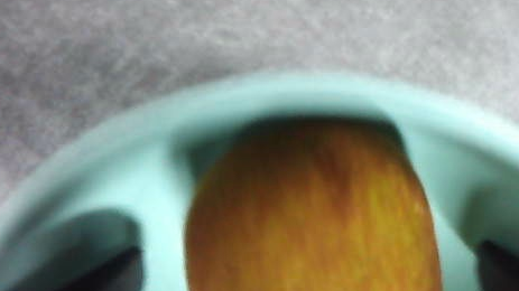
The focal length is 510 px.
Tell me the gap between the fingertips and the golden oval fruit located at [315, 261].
It's 1.3 inches.
